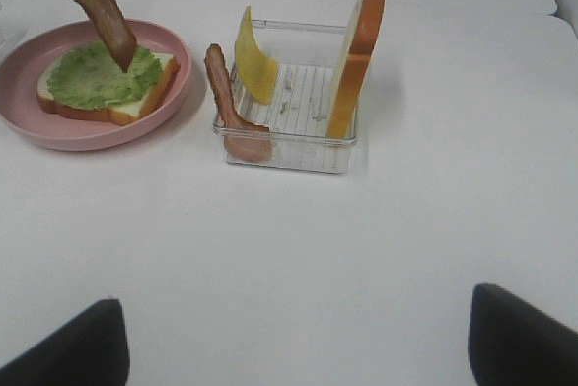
Determine how far the end effector tips are from the bread seen at [362, 32].
(A) 23.3cm (B) 15.8cm (C) 10.7cm (D) 34.5cm

D

Compared with the jaws, is the bacon seen at [254, 150] on the left or the right?
(A) left (B) right

A

Along the approach vector, what's the offset from the TCP to the bacon seen at [254, 150]?
(A) 24.0cm (B) 34.9cm

B

